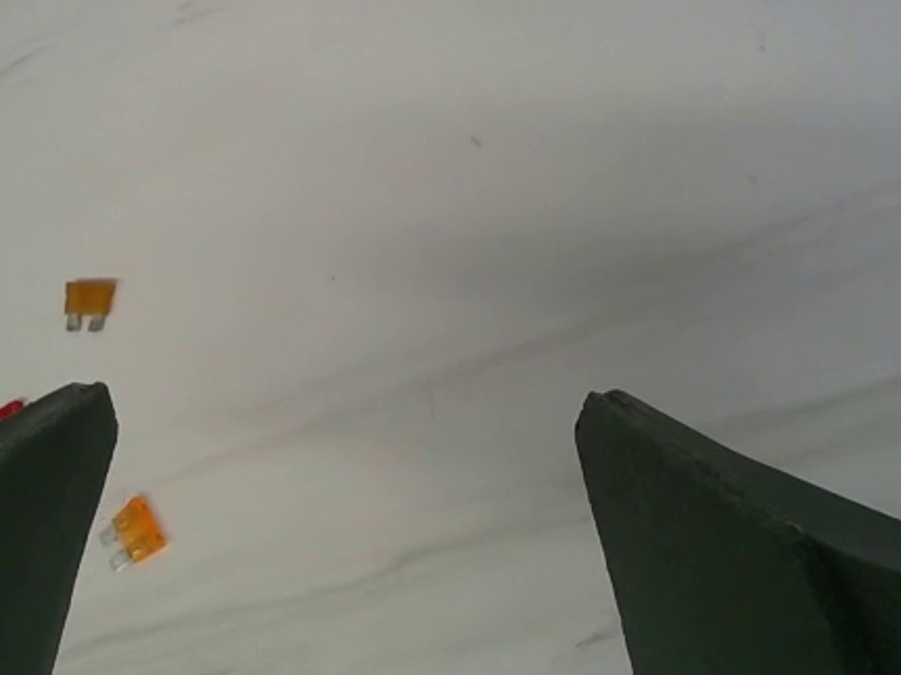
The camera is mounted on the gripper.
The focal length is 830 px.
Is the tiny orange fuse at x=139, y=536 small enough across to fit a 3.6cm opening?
yes

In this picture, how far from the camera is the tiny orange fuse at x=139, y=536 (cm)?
approx. 27.1cm

